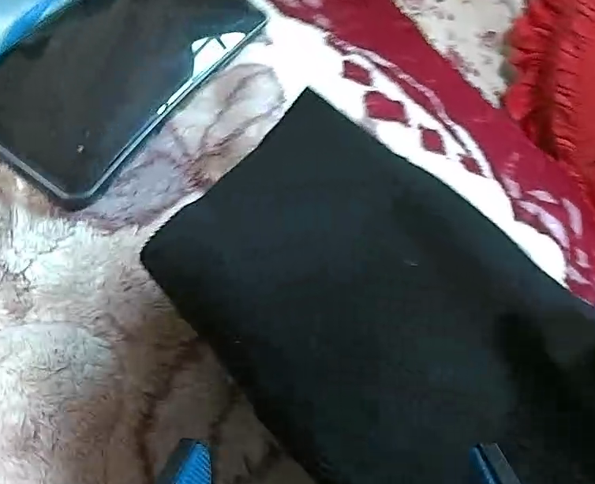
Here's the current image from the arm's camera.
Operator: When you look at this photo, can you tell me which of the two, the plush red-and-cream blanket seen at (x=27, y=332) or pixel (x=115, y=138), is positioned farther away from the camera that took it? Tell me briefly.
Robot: Pixel (x=115, y=138), by depth.
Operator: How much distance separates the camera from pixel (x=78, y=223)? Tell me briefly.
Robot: Depth: 158 mm.
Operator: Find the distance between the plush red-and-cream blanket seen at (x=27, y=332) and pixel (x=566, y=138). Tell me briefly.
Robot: Roughly 434 mm in a straight line.
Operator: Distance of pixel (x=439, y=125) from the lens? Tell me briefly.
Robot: The camera is 279 mm from pixel (x=439, y=125).
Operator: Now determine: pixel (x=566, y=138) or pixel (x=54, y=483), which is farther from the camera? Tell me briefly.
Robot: Probably pixel (x=566, y=138).
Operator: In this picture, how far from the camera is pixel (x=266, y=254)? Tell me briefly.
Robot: It's about 129 mm away.
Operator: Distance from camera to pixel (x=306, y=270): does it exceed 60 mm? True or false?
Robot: true
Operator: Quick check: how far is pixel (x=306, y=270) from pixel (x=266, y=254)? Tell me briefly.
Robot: About 12 mm apart.
